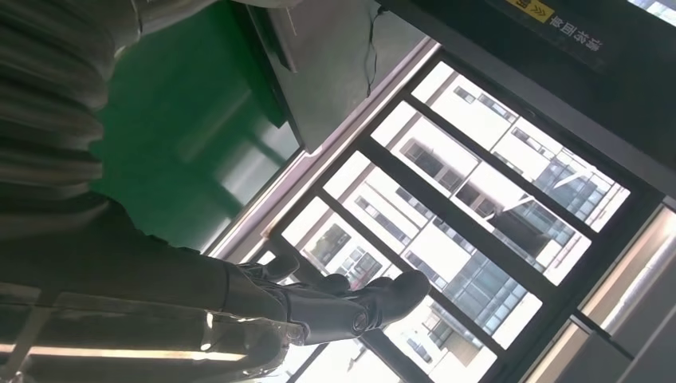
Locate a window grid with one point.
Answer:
[446,199]

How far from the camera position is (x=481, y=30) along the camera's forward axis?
0.41 metres

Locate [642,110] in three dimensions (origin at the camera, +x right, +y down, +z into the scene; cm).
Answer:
(32.5, -9.1, 36.1)

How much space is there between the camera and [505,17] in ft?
1.32

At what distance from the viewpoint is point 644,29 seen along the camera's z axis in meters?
0.37

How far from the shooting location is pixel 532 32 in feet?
1.29

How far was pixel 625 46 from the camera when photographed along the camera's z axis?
0.37m

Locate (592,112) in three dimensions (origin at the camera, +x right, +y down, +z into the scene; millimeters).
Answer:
(281, -92, 373)

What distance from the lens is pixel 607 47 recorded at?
1.225 ft

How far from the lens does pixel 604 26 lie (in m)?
0.38

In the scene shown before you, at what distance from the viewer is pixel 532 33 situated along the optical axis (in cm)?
39.3

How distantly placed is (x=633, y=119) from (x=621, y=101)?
0.02m
